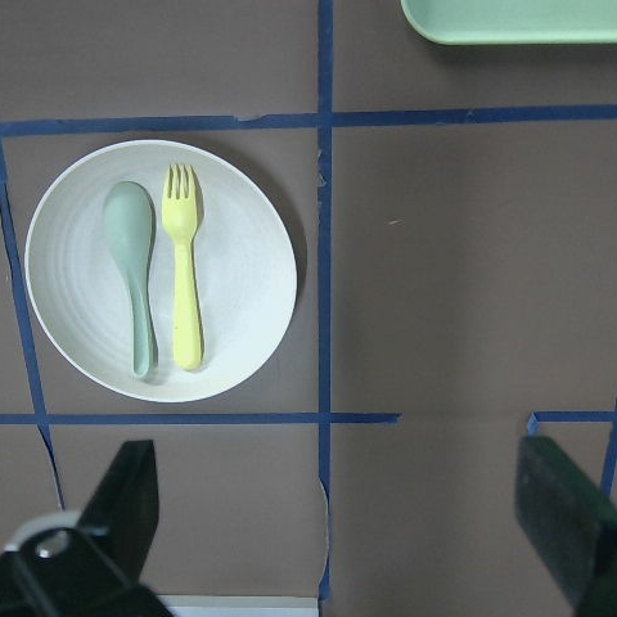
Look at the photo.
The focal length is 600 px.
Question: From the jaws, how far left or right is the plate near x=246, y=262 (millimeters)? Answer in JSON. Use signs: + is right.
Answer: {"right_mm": -53}

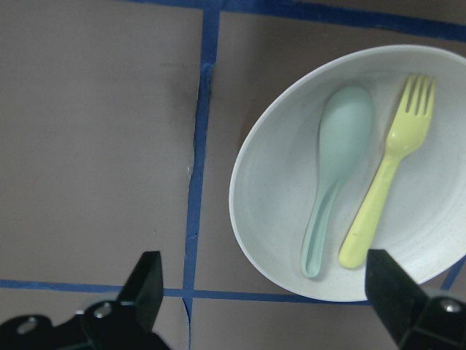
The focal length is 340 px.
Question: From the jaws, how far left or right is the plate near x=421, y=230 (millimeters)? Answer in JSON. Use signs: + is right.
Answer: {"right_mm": 134}

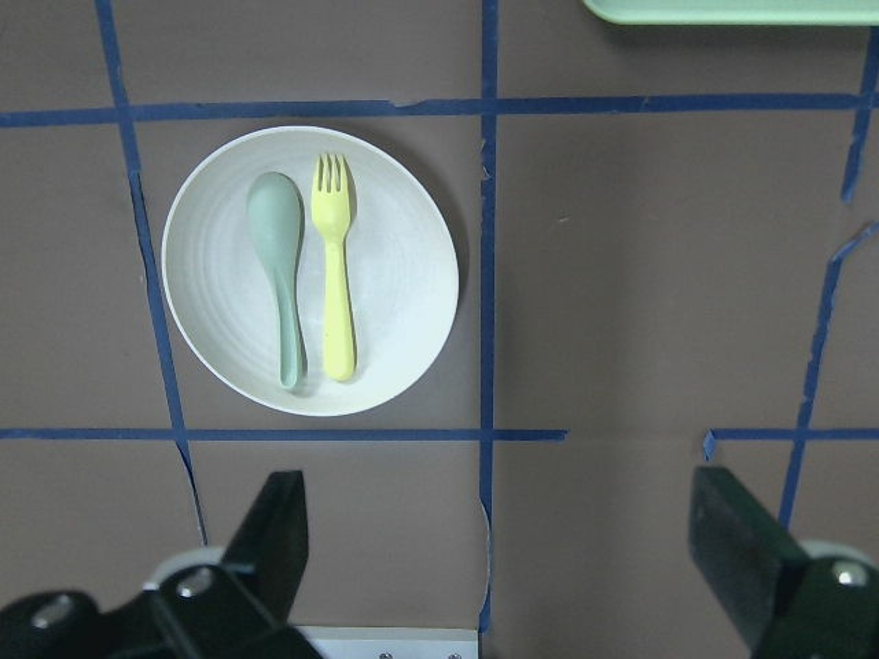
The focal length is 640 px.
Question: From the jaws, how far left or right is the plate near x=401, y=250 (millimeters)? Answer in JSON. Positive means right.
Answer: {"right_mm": -52}

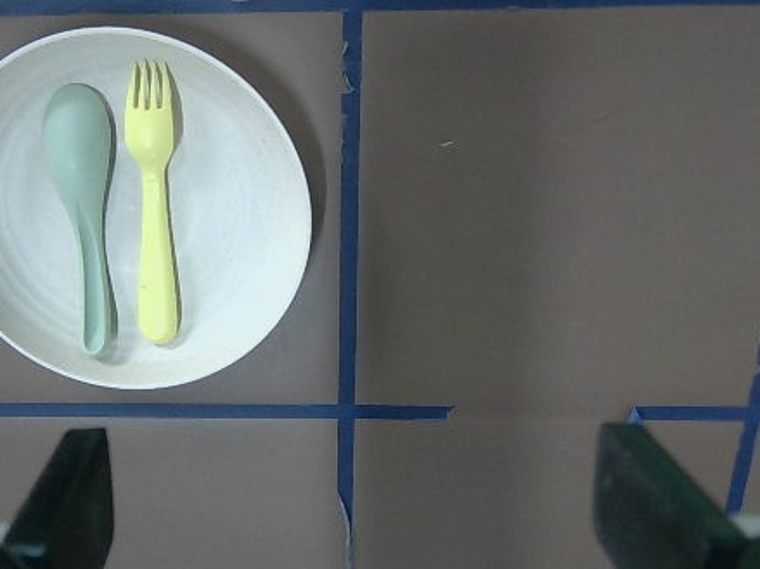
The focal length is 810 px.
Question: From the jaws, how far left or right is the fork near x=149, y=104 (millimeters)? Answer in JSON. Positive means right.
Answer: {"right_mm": -91}

